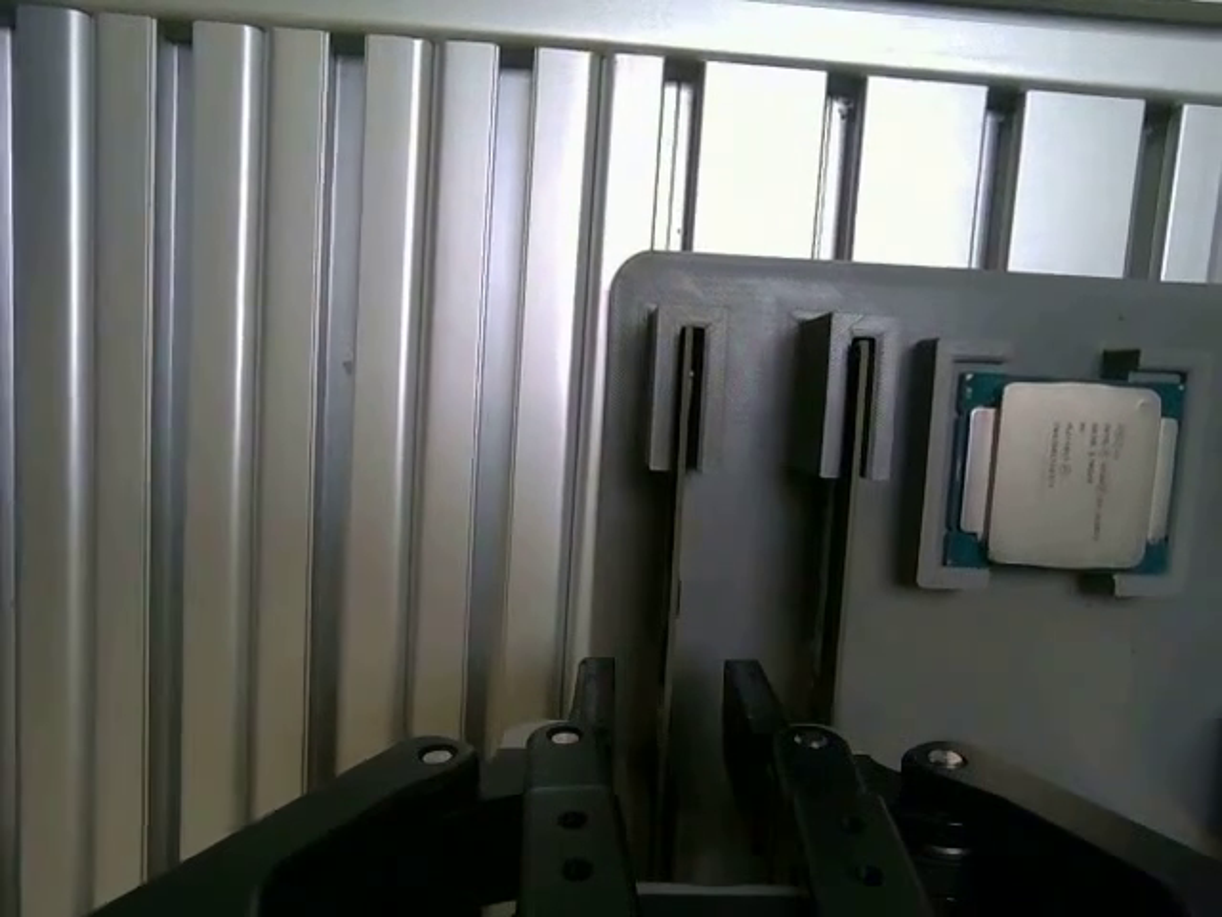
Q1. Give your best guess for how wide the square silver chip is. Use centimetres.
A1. Around 3.8 cm

